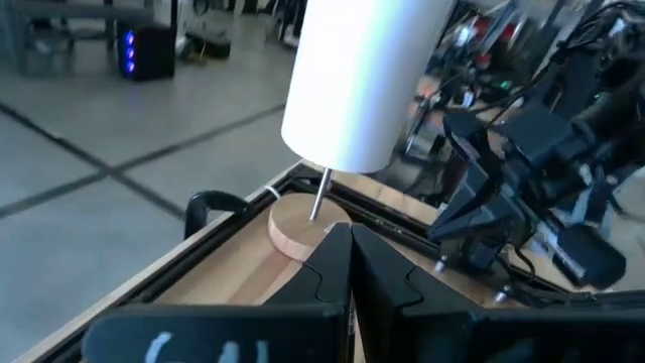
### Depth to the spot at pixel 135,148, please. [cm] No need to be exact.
195 cm

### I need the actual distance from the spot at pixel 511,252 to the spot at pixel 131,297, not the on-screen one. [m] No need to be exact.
0.62 m

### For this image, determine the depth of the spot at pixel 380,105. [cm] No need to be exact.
37 cm

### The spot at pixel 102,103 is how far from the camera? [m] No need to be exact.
2.29 m

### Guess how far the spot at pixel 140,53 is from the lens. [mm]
2623 mm

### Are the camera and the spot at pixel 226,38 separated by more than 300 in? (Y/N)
N

